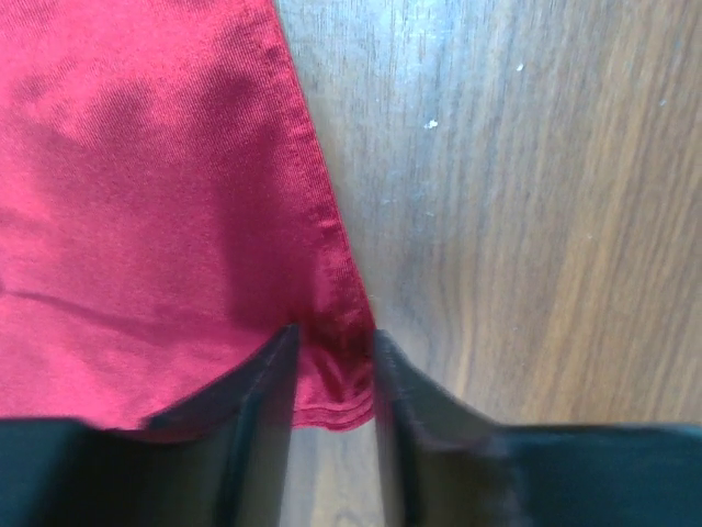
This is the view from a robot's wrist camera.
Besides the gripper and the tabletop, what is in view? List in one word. Cloth
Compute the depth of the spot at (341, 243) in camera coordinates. That's 0.139 metres.
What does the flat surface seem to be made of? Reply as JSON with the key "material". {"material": "wood"}
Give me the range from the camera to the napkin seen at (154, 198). The camera is 0.125 metres from the napkin seen at (154, 198).
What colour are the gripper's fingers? The gripper's fingers are black or very dark.
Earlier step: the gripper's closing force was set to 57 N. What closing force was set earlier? The closing force was set to 57 N.
